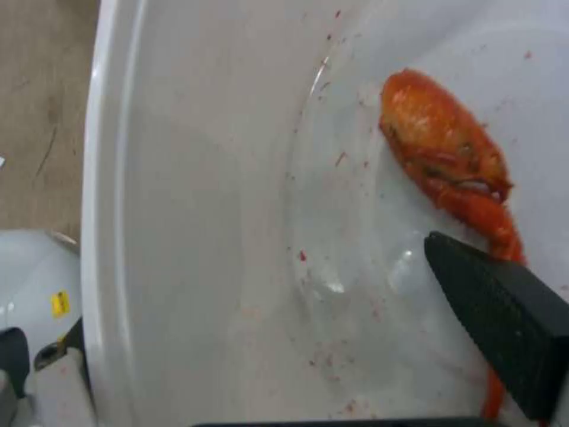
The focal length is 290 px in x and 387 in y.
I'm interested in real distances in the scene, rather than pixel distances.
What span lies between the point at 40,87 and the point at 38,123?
0.359 ft

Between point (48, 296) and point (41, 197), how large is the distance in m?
0.462

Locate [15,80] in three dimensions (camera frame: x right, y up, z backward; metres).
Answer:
(-0.977, 0.364, -1.023)

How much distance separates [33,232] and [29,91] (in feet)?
1.855

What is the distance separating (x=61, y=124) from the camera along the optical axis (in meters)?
0.995

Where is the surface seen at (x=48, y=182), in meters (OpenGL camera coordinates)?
(-0.797, 0.081, -0.952)

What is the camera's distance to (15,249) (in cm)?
66.2

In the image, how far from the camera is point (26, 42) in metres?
1.053

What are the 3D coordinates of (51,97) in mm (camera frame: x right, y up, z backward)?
(-839, 316, -1015)

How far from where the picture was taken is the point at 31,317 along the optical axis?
61.1 centimetres

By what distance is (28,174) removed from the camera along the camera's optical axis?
956 mm

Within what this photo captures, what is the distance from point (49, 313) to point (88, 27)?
2.824 ft

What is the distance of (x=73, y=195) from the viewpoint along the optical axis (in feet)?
3.102

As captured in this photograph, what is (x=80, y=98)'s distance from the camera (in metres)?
1.017

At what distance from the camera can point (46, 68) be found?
1036 millimetres

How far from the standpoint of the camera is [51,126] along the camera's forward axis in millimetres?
993
